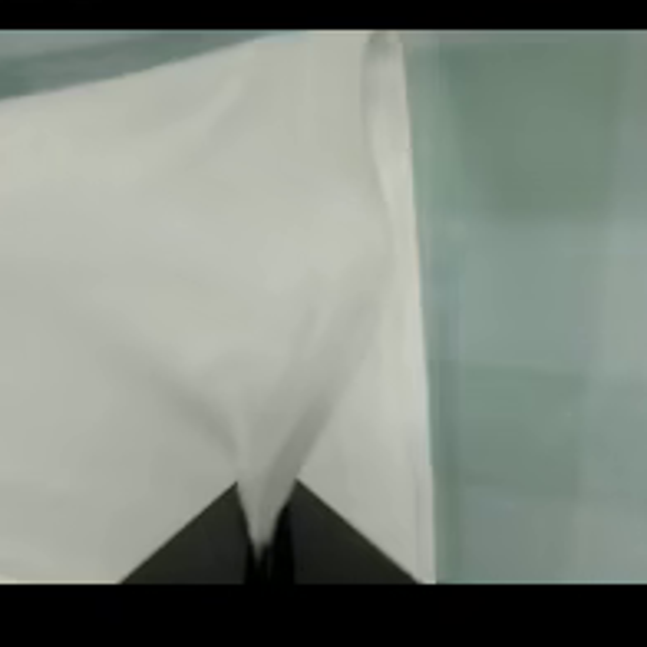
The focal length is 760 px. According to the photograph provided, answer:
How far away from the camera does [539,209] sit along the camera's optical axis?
0.192 meters

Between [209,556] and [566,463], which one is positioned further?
[566,463]

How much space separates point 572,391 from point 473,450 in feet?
0.115

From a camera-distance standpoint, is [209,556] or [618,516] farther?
[618,516]

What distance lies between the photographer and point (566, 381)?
0.211m

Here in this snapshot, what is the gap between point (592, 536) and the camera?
0.758ft

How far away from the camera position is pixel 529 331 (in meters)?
0.207

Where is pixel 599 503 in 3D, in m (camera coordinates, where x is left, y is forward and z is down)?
(-0.079, 0.225, 0.052)

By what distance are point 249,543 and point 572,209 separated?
0.361 ft

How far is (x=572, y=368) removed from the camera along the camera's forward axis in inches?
8.20

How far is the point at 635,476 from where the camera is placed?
21.7cm

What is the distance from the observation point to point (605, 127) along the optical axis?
179 millimetres

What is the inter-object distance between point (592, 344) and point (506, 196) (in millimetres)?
46

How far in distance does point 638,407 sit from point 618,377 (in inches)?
0.40

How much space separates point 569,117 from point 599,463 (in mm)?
97

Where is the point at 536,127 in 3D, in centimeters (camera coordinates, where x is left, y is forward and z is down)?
(-4.9, 18.3, -4.6)

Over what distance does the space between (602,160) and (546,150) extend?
12 millimetres

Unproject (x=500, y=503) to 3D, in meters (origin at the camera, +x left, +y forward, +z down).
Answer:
(-0.054, 0.236, 0.055)

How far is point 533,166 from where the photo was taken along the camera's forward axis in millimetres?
187

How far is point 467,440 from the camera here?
0.229 meters
